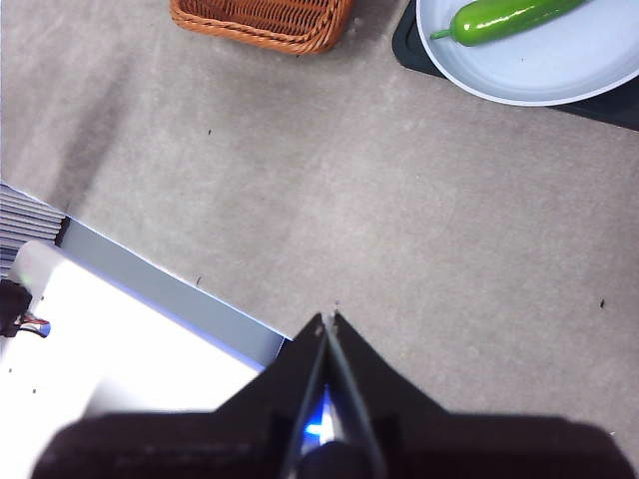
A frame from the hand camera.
How far does the plate at pixel column 589, row 61 lie from the point of view of this shot (cm)? Roughly is fine. Digits only.
34
Are the camera and the point at column 357, row 300 separated by more than 55 cm? Write 1 for yes and 0 for no.
0
Which is farther out, the point at column 257, row 399 or the point at column 142, row 459?
point at column 257, row 399
